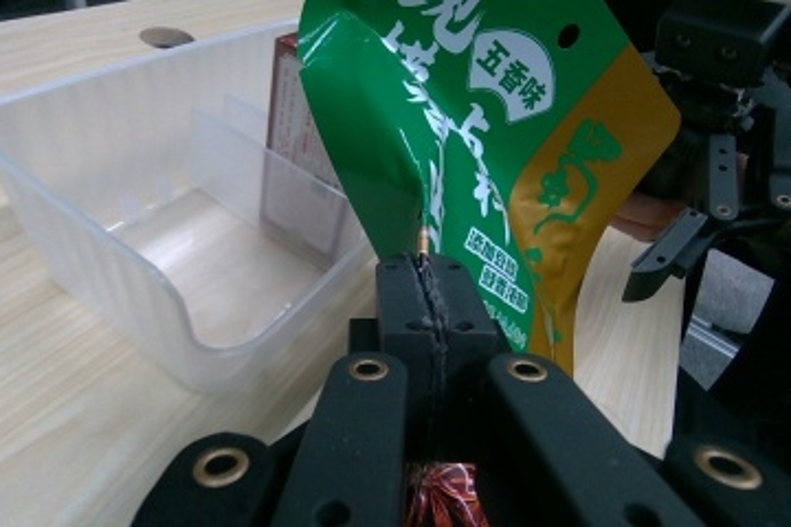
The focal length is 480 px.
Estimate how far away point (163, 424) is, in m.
0.213
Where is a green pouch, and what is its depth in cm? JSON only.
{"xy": [497, 117], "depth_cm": 15.5}
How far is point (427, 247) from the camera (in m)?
0.131
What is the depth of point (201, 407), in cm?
22.3
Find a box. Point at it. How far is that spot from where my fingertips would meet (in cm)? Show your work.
Where the fingertips would meet: pixel (416, 295), depth ≈ 11.4 cm
Box: pixel (124, 150), depth ≈ 26.1 cm
Forward = object depth − fingertip depth = 26.1 − 11.4 = 14.7 cm
Right of the fingertips ≈ -14.8 cm
Down from the fingertips ≈ -7.0 cm
Distance = √(forward² + right² + down²) = √(14.7² + (-14.8)² + (-7.0)²) = 22.0 cm
